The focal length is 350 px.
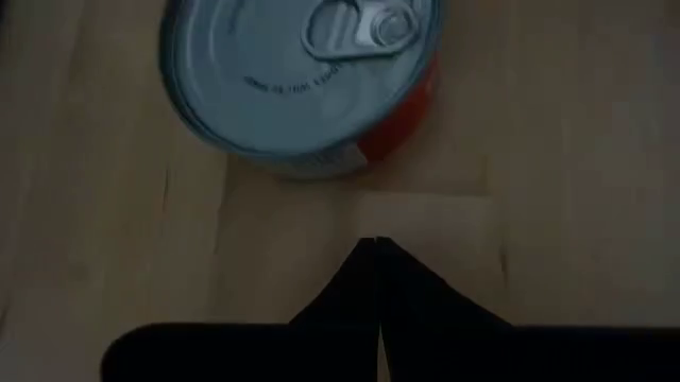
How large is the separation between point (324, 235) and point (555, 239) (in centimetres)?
7.1

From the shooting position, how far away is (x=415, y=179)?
0.115 m

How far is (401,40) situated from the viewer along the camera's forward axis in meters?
0.094

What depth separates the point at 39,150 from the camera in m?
0.158

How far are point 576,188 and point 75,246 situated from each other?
0.616 feet

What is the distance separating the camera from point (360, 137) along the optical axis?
0.094 metres

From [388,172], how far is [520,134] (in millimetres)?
44

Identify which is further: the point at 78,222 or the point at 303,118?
the point at 78,222

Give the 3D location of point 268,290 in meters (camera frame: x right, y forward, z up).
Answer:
(-0.026, 0.120, -0.034)

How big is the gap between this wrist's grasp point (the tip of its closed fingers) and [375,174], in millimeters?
26

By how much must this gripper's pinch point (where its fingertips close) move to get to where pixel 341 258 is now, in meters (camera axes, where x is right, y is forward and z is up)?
(-0.011, 0.007, -0.004)

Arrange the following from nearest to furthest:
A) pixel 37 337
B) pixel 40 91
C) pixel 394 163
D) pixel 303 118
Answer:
pixel 303 118
pixel 394 163
pixel 37 337
pixel 40 91

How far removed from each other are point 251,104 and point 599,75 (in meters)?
0.109

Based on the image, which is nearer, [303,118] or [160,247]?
[303,118]

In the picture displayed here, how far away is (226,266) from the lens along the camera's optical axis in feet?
0.411

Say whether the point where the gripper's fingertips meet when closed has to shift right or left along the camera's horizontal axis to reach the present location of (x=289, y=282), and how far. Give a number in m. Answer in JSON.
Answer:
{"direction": "left", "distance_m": 0.028}

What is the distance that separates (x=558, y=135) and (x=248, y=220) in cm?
10.8

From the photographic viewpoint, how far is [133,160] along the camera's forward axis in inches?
5.67

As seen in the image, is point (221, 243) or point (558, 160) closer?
point (558, 160)

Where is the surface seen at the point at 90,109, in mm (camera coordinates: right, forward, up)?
(-114, 155, 37)

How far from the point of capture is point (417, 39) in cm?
9.3

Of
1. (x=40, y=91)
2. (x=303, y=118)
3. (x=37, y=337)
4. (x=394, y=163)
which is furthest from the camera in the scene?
(x=40, y=91)

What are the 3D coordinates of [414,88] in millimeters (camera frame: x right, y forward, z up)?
(20, 94, 28)

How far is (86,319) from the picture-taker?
13.5 centimetres

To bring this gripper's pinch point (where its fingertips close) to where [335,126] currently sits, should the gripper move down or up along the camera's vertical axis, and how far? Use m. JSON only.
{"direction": "up", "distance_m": 0.036}

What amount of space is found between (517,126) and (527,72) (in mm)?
19

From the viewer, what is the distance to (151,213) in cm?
13.7
